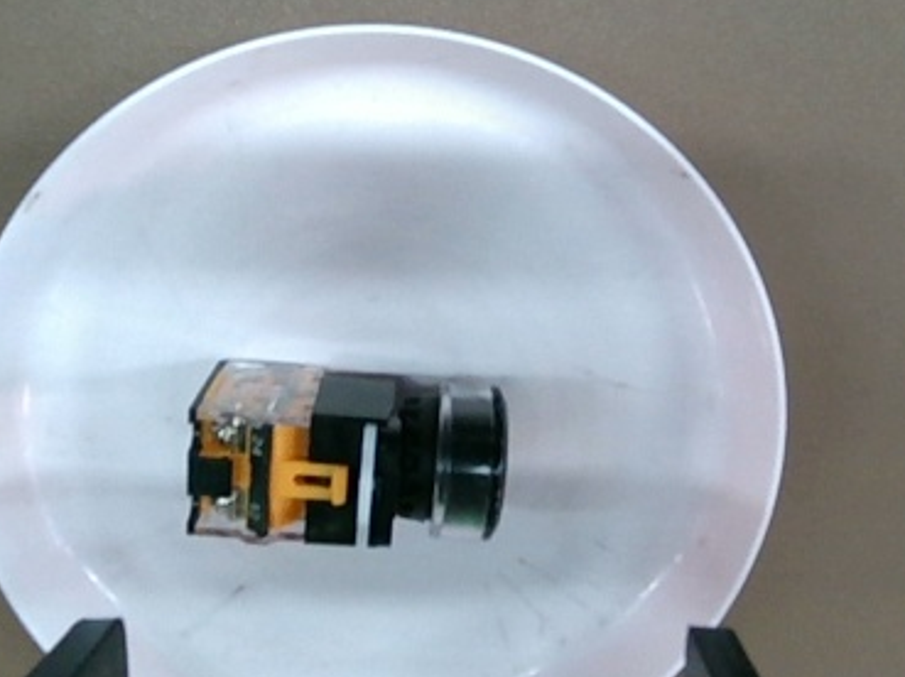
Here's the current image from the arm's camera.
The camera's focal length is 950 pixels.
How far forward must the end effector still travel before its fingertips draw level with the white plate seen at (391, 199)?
61 mm
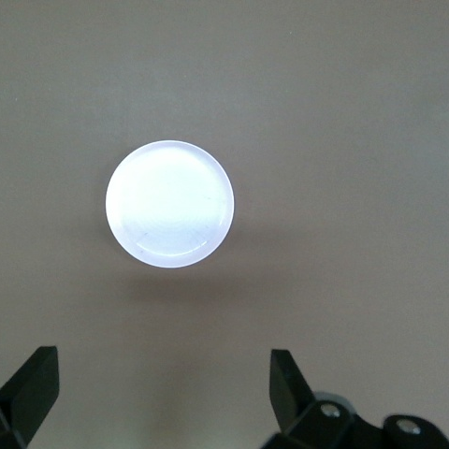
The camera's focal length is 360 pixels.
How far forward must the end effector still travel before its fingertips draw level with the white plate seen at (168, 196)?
383 mm
